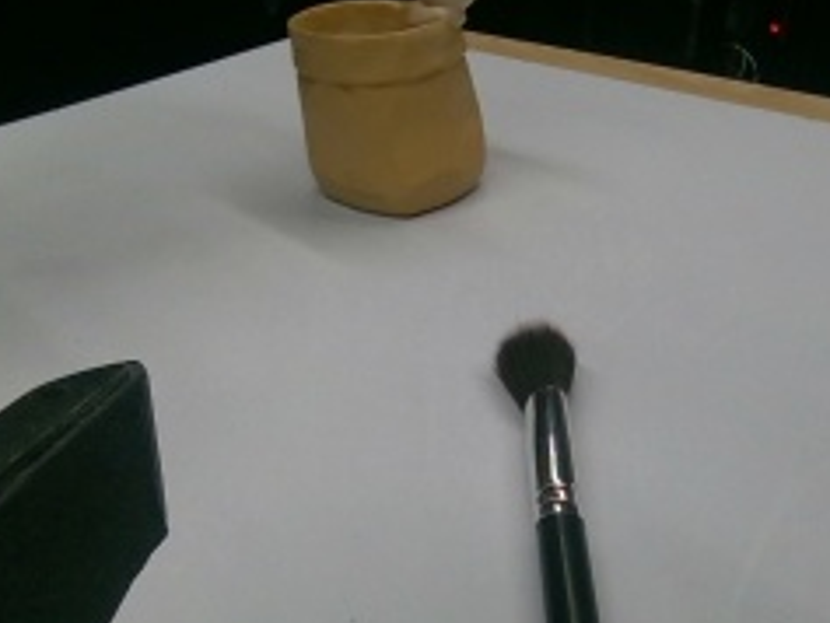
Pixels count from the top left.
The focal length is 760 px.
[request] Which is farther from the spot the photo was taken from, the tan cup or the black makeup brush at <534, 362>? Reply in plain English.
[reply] In this photo, of the tan cup and the black makeup brush at <534, 362>, the more distant one is the tan cup.
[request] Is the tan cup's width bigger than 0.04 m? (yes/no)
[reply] yes
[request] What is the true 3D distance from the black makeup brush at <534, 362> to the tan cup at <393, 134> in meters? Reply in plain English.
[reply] The estimated distance from the tan cup at <393, 134> to the black makeup brush at <534, 362> is 0.144 m.
